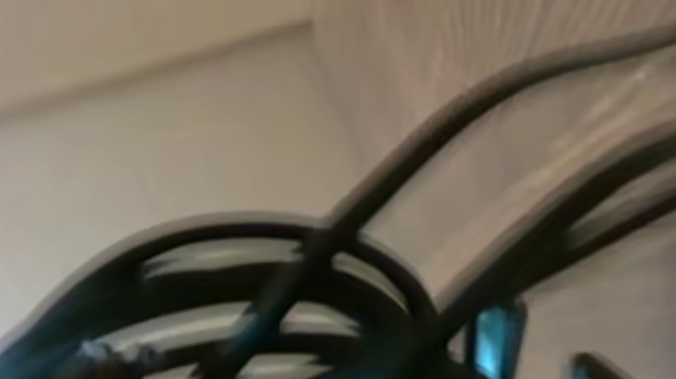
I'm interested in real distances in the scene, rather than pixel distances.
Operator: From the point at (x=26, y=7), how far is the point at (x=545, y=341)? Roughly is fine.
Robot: Approximately 0.61 m.
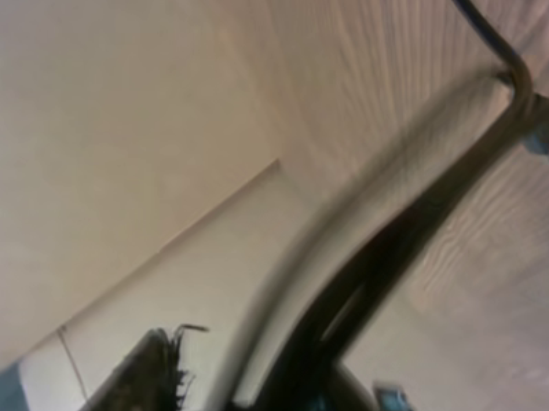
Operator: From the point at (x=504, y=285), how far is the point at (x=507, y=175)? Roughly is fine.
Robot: Approximately 0.17 m.
